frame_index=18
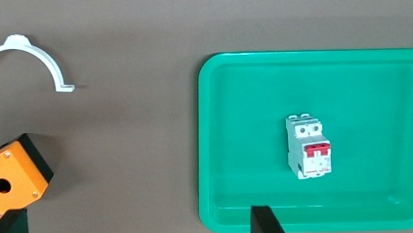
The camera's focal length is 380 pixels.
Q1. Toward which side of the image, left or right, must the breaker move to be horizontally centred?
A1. Left

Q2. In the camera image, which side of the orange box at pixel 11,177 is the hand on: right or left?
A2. Right

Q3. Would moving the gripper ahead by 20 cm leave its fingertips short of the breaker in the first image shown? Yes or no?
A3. Yes

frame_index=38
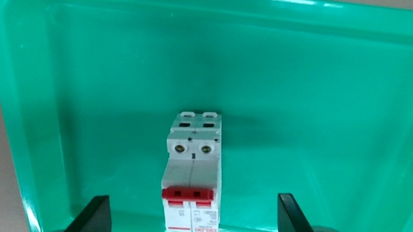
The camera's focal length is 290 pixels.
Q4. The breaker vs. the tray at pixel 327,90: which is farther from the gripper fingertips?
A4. The tray

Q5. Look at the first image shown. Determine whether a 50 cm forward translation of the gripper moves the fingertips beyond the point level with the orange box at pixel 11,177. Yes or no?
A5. Yes

